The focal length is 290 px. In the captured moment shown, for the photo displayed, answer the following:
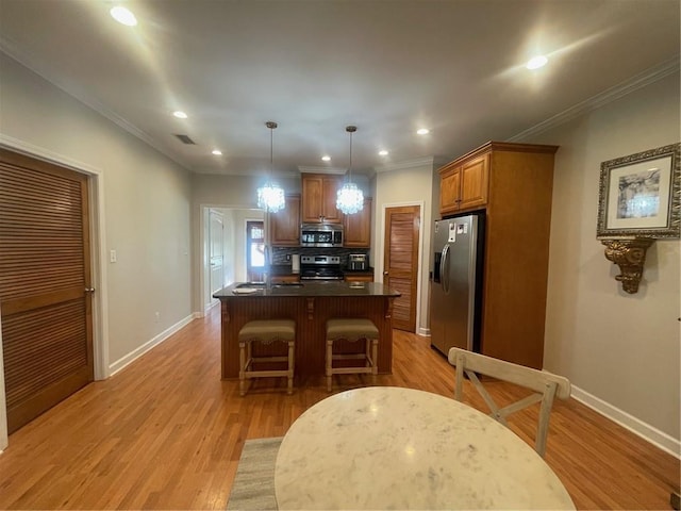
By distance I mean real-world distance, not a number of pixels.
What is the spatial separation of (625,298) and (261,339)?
2.93m

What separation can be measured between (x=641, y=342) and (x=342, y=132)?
125 inches

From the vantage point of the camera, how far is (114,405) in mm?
2422

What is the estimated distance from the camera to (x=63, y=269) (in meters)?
2.44

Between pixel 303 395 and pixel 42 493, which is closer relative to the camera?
pixel 42 493

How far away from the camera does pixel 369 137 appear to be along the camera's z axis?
134 inches

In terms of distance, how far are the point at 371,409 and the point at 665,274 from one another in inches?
90.6

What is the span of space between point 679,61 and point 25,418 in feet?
16.8

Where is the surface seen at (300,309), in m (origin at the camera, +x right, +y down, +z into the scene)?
(-0.42, 0.56, 3.04)

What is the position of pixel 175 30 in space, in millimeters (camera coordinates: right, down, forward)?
(-963, -1310, 1694)

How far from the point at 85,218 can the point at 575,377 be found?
4681 millimetres

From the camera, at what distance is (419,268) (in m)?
4.33

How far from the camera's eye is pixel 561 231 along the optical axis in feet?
9.05

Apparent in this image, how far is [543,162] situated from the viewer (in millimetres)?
2846

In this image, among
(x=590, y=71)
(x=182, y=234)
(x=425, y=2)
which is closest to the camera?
(x=425, y=2)

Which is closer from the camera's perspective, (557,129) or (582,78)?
(582,78)

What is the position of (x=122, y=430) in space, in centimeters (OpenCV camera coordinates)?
(-157, 127, 210)

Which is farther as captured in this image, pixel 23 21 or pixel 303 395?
pixel 303 395

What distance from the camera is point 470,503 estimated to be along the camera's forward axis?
75 centimetres

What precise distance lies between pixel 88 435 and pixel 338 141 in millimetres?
3514

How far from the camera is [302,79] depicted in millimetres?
2186

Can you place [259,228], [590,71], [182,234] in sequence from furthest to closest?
1. [259,228]
2. [182,234]
3. [590,71]

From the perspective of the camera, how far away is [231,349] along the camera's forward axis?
9.57 ft
